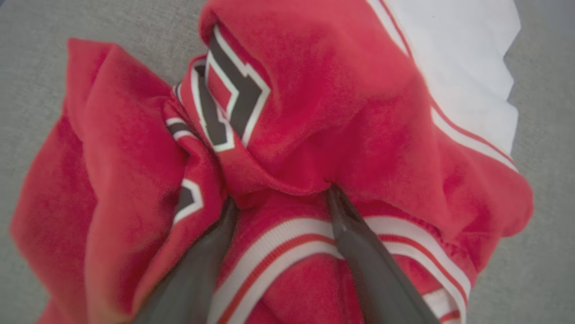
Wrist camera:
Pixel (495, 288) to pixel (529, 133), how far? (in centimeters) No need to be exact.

11 centimeters

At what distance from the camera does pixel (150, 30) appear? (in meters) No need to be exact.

0.12 meters

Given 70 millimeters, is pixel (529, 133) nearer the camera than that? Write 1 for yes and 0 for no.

0

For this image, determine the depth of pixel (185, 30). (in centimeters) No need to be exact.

12 centimeters

